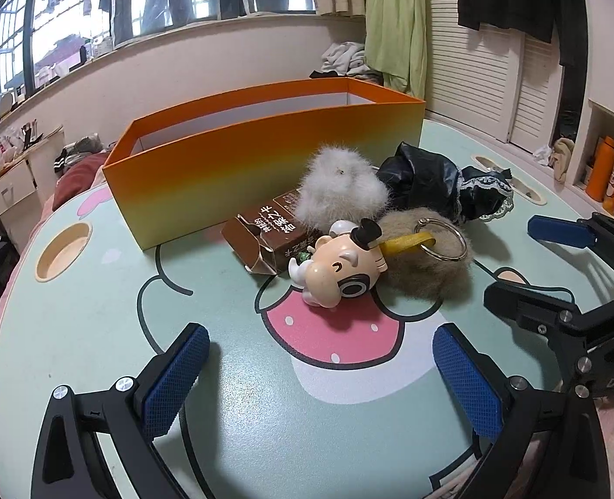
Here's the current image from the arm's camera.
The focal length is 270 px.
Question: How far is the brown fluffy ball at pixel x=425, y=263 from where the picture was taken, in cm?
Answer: 11.4 cm

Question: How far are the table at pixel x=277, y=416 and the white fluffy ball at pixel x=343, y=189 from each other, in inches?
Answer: 4.1 in

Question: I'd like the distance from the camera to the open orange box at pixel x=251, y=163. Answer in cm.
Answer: 15.8 cm

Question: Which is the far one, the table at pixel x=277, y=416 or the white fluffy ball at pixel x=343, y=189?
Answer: the white fluffy ball

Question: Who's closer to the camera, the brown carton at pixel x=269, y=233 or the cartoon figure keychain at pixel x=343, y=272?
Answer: the cartoon figure keychain

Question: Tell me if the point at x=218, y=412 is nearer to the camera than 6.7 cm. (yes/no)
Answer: no

